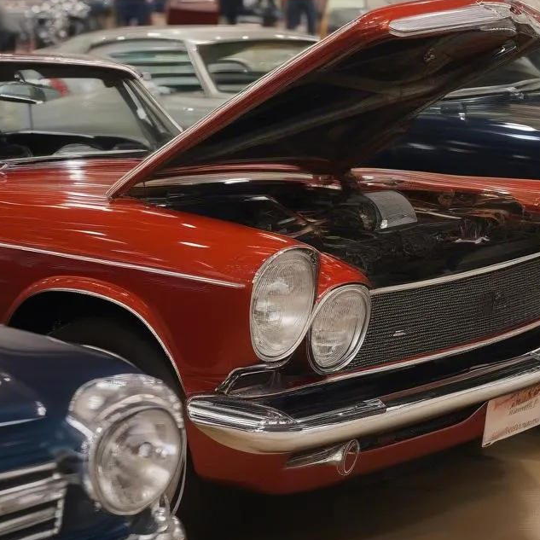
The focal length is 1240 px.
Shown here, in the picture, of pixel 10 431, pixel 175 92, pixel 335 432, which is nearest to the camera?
pixel 10 431

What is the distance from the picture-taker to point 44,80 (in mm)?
4155

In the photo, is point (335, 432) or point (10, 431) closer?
point (10, 431)

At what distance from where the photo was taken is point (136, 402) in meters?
2.08

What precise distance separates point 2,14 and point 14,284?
16.9ft

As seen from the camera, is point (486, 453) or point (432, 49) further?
point (486, 453)

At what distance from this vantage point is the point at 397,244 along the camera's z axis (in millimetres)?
3247

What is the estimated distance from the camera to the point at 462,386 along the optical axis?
3098 mm

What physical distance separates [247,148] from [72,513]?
166 cm

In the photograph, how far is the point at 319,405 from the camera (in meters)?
2.83

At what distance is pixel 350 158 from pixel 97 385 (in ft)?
6.56

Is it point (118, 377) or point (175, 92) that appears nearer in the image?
point (118, 377)

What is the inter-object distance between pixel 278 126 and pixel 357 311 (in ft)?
2.31

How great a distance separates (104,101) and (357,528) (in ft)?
5.81

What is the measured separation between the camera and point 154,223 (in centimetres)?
303

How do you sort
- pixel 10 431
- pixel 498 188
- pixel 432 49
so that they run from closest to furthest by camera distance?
pixel 10 431 < pixel 432 49 < pixel 498 188

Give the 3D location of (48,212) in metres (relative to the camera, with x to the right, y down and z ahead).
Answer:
(-0.57, -0.15, 3.19)

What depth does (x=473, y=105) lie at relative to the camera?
5.29m

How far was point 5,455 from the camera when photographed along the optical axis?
188cm

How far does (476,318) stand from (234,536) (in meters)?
0.90

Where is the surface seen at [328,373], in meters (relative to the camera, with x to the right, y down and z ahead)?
(0.14, 0.24, 2.92)

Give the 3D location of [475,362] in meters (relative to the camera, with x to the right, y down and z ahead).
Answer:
(0.54, 0.24, 3.25)

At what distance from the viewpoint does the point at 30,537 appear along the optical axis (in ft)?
6.34
